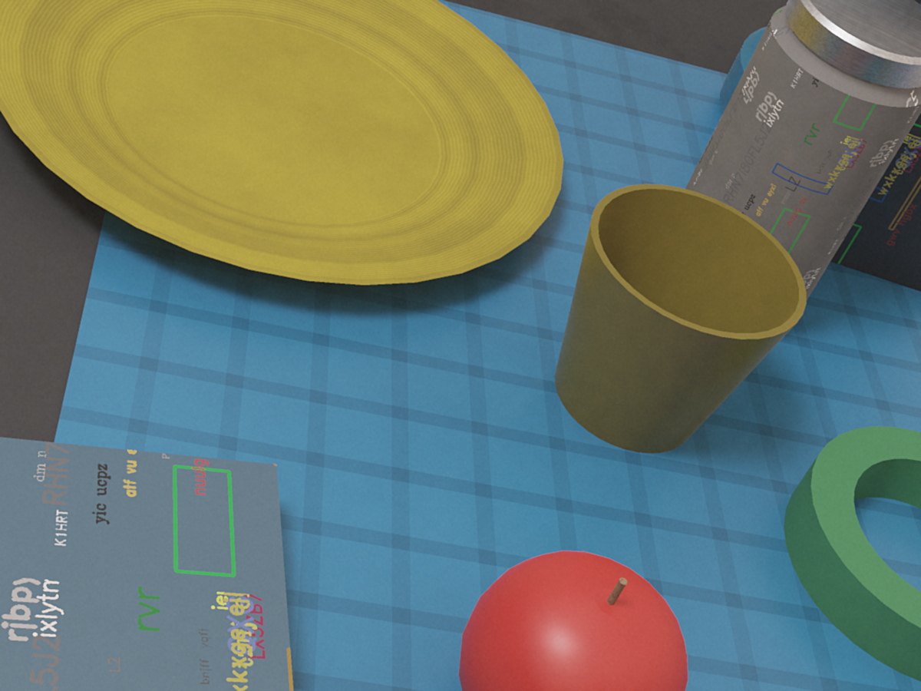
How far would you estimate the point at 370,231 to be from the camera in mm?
644

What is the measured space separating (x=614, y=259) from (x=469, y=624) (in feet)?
0.65

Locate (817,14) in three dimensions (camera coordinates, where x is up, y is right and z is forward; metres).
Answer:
(0.128, 0.138, 0.593)

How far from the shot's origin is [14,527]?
461 mm

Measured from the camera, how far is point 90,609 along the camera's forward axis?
44.8cm

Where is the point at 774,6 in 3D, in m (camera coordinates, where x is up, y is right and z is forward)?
(0.208, 0.193, 0.943)

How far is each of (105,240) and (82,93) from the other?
0.09m

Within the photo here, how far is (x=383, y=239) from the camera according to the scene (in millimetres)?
638

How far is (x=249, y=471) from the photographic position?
0.51m

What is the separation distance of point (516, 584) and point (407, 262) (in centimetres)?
19.5

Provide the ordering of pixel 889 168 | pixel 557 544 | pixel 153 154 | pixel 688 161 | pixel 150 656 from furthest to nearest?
pixel 688 161 > pixel 889 168 > pixel 153 154 > pixel 557 544 > pixel 150 656

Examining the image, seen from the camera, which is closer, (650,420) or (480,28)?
(650,420)

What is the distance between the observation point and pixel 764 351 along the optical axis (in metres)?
0.57

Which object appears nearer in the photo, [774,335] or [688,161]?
[774,335]

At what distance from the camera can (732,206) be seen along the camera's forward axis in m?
0.64

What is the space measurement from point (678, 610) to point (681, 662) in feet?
0.30

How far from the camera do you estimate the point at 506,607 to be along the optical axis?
45.7 cm

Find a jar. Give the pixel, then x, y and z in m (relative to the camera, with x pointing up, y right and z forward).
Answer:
[817,122], at (0.088, 0.141, 0.606)
